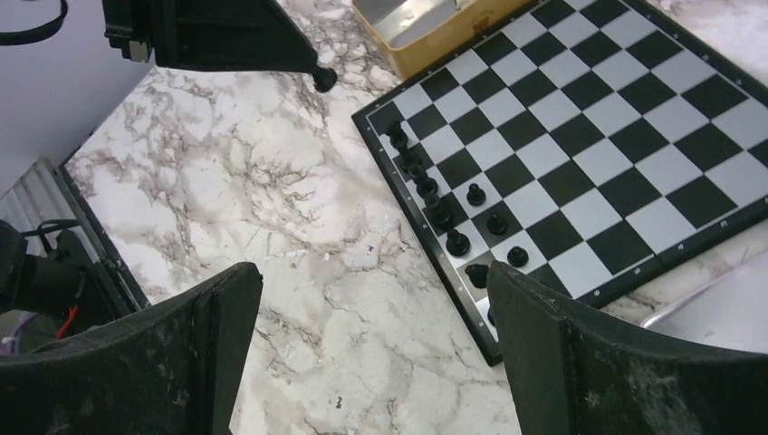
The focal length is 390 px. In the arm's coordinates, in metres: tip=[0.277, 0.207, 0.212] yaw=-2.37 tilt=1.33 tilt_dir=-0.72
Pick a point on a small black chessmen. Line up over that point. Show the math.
Small black chessmen: at (456, 245)
Where the gripper would land: (458, 341)
Offset right in the image ≈ 0.010 m
Offset up in the image ≈ 0.071 m
Image right, in the arm's axes = (cos(yaw), sin(yaw)) = (cos(-2.37), sin(-2.37)) = (-0.717, -0.697)
Image up, in the arm's axes = (-sin(yaw), cos(yaw)) = (0.697, -0.717)
Move = offset right · image right + offset up · image up = 0.010 · (-0.717, -0.697) + 0.071 · (0.697, -0.717) = (0.042, -0.058) m
Goal = tip + move = (0.277, 0.207) + (0.042, -0.058) = (0.319, 0.149) m
Length of the move = √(0.042² + (-0.058)²) = 0.072 m
Already lined up (within 0.02 m)? 0.072 ≥ 0.02, so no
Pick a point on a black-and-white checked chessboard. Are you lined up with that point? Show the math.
Black-and-white checked chessboard: at (585, 112)
Where the gripper would land: (458, 341)
Offset right in the image ≈ 0.128 m
Offset up in the image ≈ 0.176 m
Image right, in the arm's axes = (cos(yaw), sin(yaw)) = (cos(-2.37), sin(-2.37)) = (-0.717, -0.697)
Image up, in the arm's axes = (-sin(yaw), cos(yaw)) = (0.697, -0.717)
Move = offset right · image right + offset up · image up = 0.128 · (-0.717, -0.697) + 0.176 · (0.697, -0.717) = (0.031, -0.215) m
Goal = tip + move = (0.277, 0.207) + (0.031, -0.215) = (0.308, -0.008) m
Length of the move = √(0.031² + (-0.215)²) = 0.217 m
Lined up (within 0.02 m)? 0.217 ≥ 0.02, so no
